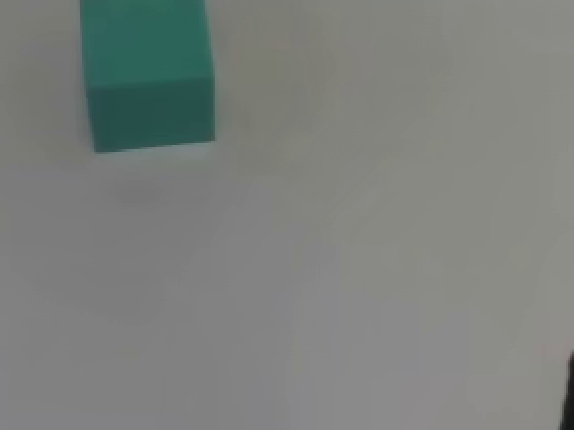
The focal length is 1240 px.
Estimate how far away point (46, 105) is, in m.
0.42
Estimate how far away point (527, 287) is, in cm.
37.2
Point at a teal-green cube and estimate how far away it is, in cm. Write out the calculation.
Pixel: (148, 66)
Edge pixels: (82, 69), (212, 58)
Size in pixels = sqrt((212 - 82)^2 + (69 - 58)^2) = 130 px
Physical size ≈ 4.0 cm
Depth = focal length * physical size / size in pixels = 1240 * 4.0 / 130 = 38.2 cm
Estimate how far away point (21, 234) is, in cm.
39.3
